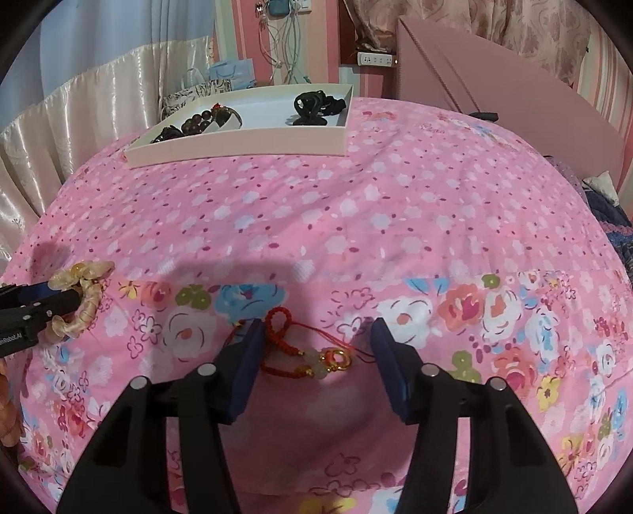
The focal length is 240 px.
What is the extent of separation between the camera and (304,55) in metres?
0.769

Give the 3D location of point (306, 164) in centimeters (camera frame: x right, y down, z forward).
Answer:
(-1.0, -9.5, 23.3)

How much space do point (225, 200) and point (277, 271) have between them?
97 millimetres

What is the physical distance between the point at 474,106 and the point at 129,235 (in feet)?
3.894

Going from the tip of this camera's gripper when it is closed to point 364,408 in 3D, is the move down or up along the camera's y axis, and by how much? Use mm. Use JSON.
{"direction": "down", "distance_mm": 32}

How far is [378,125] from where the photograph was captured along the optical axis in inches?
11.58

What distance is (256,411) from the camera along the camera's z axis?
0.314 feet

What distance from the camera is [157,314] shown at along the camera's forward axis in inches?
5.11

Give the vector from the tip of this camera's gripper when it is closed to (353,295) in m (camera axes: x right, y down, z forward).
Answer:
(0.019, -0.016, 0.008)

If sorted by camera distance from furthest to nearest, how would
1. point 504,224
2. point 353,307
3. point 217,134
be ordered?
point 217,134 → point 504,224 → point 353,307

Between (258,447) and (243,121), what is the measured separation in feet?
1.334

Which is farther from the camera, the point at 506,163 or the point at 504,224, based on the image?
the point at 506,163

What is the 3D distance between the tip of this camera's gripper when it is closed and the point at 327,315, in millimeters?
8

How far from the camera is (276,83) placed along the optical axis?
875 mm

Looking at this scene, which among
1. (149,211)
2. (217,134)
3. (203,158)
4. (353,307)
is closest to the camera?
(353,307)

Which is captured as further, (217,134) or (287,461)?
(217,134)

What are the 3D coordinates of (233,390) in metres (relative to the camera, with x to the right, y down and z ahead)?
(-0.027, 0.042, 0.066)

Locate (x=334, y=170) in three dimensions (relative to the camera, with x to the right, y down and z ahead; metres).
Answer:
(0.017, -0.085, 0.223)

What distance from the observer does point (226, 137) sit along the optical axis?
0.238 meters

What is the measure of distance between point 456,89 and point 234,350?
3.692ft

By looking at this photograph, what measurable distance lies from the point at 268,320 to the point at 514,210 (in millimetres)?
241

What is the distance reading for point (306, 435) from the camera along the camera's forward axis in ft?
0.289

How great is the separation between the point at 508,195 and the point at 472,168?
5.3 centimetres

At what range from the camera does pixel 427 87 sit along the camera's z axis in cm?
71.7

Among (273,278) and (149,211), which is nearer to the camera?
(273,278)

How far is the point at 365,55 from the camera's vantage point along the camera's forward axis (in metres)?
0.722

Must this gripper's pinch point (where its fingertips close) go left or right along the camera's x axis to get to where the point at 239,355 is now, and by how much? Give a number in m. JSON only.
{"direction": "left", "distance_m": 0.030}
